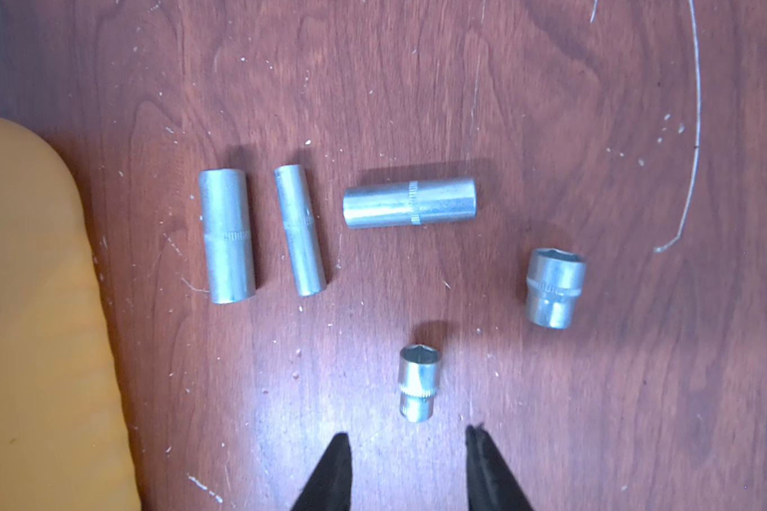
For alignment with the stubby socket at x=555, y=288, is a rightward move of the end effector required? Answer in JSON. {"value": true}
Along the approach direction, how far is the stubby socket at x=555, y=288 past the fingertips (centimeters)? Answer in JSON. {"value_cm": 4.3}
